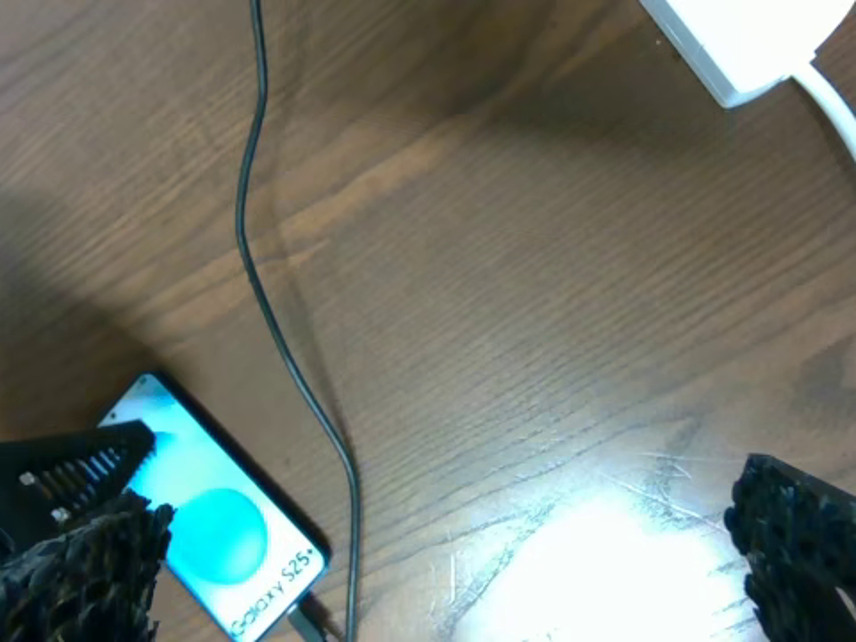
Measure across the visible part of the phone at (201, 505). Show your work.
Real size ≈ 15.6 cm
Edge pixels: (113, 407), (291, 605)
Size in pixels = √((291 − 113)² + (605 − 407)²) = 266 px
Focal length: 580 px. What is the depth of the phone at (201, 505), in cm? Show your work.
Depth = focal length × real size ÷ size in pixels = 580 × 15.6 ÷ 266 = 34.0 cm
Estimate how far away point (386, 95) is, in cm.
31.2
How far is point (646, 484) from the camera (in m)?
0.285
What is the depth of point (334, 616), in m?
0.324
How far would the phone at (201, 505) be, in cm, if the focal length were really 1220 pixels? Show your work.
Depth = focal length × real size ÷ size in pixels = 1220 × 15.6 ÷ 266 = 71.5 cm
